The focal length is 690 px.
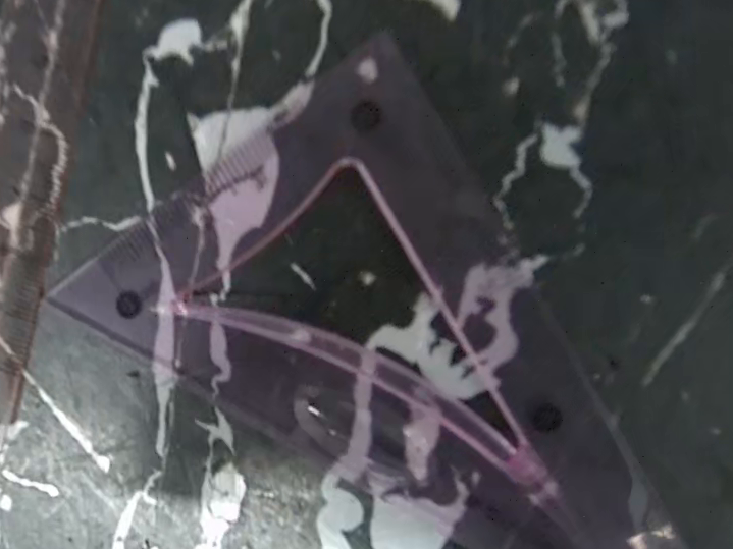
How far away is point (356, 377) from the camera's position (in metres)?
0.11

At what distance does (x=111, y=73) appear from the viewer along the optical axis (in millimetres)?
104

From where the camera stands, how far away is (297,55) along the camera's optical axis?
103mm

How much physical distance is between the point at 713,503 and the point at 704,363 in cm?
2.1

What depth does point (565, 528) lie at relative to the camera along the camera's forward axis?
11.6cm

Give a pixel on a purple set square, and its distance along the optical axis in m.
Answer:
(371, 382), 0.112 m

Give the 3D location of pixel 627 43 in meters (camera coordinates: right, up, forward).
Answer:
(0.032, 0.028, 0.103)

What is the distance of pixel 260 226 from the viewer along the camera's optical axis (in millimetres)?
108

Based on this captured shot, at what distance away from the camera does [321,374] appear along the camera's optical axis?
0.11 metres

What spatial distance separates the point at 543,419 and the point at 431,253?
30 mm

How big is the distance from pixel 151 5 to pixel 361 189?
0.04 m

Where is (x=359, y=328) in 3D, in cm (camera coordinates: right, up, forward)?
(-0.2, -0.8, 11.1)

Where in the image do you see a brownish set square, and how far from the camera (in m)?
[3, 57], 0.103 m

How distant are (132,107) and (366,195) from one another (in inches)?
1.54

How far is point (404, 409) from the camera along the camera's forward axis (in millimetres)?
113

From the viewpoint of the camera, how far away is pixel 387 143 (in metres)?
0.11
